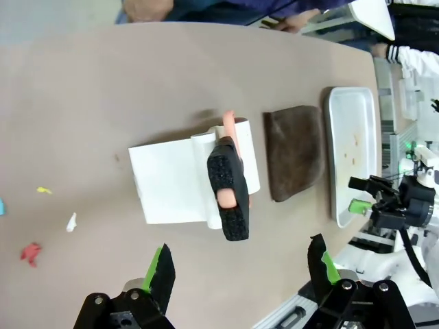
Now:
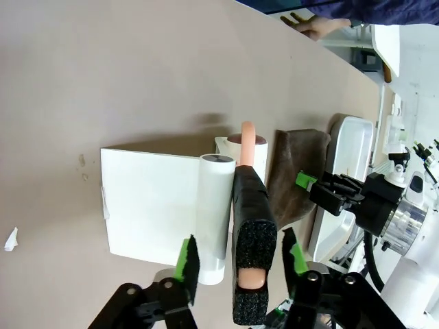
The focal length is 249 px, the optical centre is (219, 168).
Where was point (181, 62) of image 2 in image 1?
[171, 79]
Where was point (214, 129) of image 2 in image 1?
[209, 121]
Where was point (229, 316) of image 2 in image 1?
[263, 282]
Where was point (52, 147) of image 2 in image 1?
[95, 152]
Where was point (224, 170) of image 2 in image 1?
[207, 140]
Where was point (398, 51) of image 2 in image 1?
[386, 15]
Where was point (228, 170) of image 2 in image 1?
[210, 140]
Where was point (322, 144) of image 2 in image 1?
[312, 116]
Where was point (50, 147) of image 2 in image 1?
[93, 152]
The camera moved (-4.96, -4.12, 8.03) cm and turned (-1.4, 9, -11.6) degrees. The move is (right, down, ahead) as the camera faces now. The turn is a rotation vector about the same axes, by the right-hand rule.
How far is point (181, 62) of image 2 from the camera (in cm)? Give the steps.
Match in image 1: (171, 79)
Lens distortion: too large to triangulate
Depth ≈ 22.1 cm
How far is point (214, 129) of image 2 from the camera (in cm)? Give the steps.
Match in image 1: (209, 121)
Lens distortion: small
Corrected for the turn = (209, 121) rotated by (1.4, -9, 11.6) degrees = (180, 109)
Parallax in x = 180 - 214 = -34 px
Pixels from centre = 180 - 219 = -39 px
Depth = (focal length × move right - pixels from centre × move ahead) / parallax = (249 × (-4.96) - (-39) × 8.03) / (-34) = (-1235.04 - (-313.17)) / (-34) = -921.87 / (-34) = 27.1 cm
